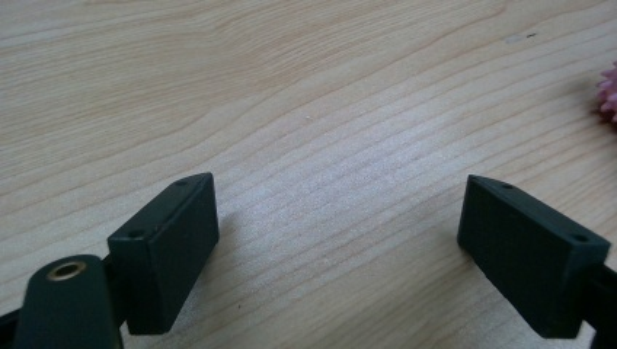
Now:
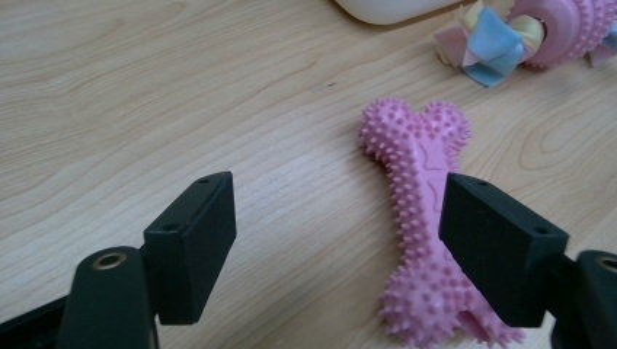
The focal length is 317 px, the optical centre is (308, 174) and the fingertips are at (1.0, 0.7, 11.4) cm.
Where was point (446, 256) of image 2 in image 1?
out of view
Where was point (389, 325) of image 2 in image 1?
out of view
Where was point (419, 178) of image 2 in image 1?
out of view
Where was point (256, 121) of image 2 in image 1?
[441, 72]
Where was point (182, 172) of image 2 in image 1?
[354, 126]
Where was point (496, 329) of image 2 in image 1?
out of view
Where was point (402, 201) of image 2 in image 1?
out of view
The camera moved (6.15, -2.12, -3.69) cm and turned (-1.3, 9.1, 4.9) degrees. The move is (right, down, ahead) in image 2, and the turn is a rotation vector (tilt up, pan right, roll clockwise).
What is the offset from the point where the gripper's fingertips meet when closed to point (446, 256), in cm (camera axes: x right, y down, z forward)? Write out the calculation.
Match in image 1: out of view, so can't triangulate
Estimated depth: about 12.7 cm
Right of the camera = (x - centre x) * depth / focal length = (446 - 308) * 12.7 / 317 = 5.5 cm
Down from the camera = (y - centre y) * depth / focal length = (256 - 174) * 12.7 / 317 = 3.3 cm
From the fingertips = (right, down, depth) - fingertips = (5.5, 3.3, 12.7) - (1.0, 0.7, 11.4) = (4.5, 2.6, 1.3) cm
Between the fingers? no
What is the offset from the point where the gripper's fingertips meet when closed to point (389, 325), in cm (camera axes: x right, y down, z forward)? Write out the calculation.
Match in image 1: out of view, so can't triangulate
Estimated depth: about 13.2 cm
Right of the camera = (x - centre x) * depth / focal length = (389 - 308) * 13.2 / 317 = 3.4 cm
Down from the camera = (y - centre y) * depth / focal length = (325 - 174) * 13.2 / 317 = 6.3 cm
From the fingertips = (right, down, depth) - fingertips = (3.4, 6.3, 13.2) - (1.0, 0.7, 11.4) = (2.4, 5.6, 1.8) cm
Between the fingers? no
